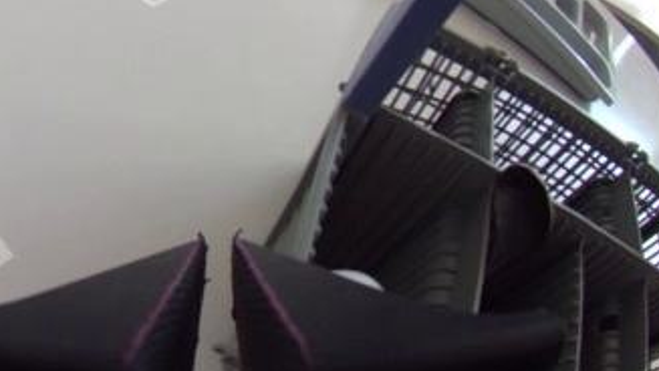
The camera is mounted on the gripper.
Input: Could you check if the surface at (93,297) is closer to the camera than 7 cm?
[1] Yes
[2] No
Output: [1]
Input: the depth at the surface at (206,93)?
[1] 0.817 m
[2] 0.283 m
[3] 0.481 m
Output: [2]
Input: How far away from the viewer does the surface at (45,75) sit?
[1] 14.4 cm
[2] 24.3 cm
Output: [2]
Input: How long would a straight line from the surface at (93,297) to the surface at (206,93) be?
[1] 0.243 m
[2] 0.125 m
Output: [1]
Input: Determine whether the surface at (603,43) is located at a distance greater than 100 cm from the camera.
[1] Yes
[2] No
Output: [2]
